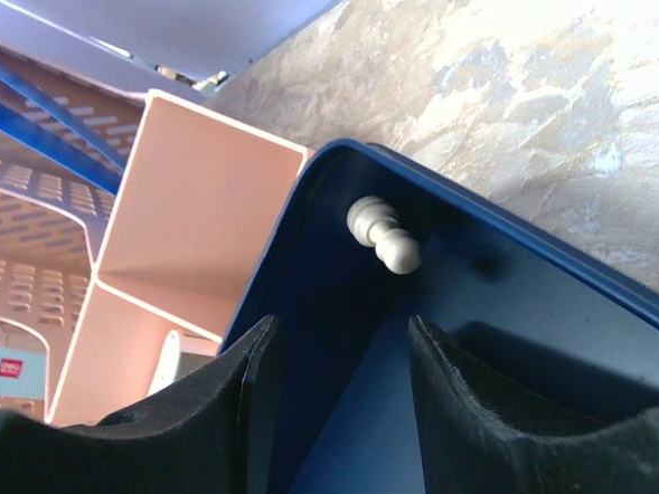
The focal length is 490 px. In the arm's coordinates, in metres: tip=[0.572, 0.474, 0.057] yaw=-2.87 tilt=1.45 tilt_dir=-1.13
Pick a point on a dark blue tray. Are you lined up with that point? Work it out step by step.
Dark blue tray: at (606, 347)
Going straight down, the gripper lands at: (419, 345)
Error right in the picture ≈ 0.062 m
Error up in the picture ≈ -0.017 m
Picture right, in the arm's axes = (cos(yaw), sin(yaw)) = (cos(-2.87), sin(-2.87)) = (-0.963, -0.268)
Picture up, in the arm's axes = (-sin(yaw), cos(yaw)) = (0.268, -0.963)
Move = error right × picture right + error up × picture up = 0.062 × (-0.963, -0.268) + (-0.017) × (0.268, -0.963) = (-0.064, 0.000) m
Goal = tip + move = (0.572, 0.474) + (-0.064, 0.000) = (0.508, 0.474) m
Length of the move = √((-0.064)² + 0.000²) = 0.064 m
Lined up (within 0.02 m)? 0.064 ≥ 0.02, so no
